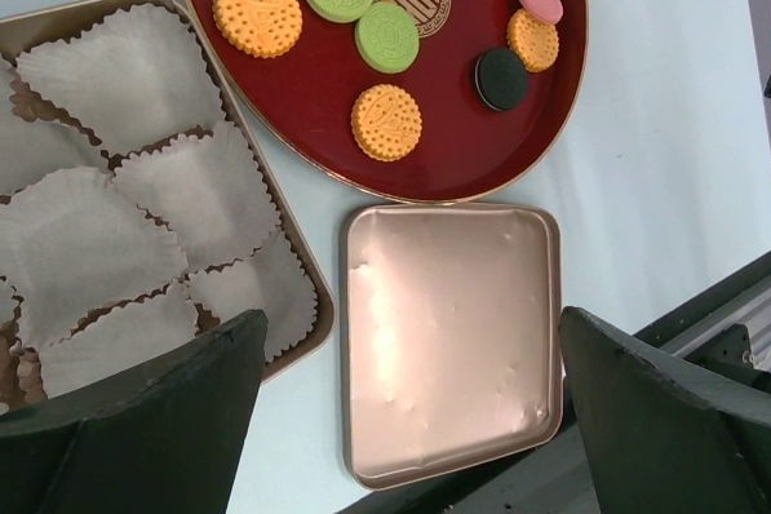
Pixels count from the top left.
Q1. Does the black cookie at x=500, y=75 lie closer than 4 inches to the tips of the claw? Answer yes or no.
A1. No.

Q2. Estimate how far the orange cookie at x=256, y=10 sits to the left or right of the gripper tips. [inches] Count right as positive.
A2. -3.4

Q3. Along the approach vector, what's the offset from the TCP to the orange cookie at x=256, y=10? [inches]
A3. 8.0

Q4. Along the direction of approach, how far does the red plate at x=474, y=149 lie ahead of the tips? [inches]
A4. 8.5

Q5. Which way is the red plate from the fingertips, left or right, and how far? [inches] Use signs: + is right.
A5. 1.7

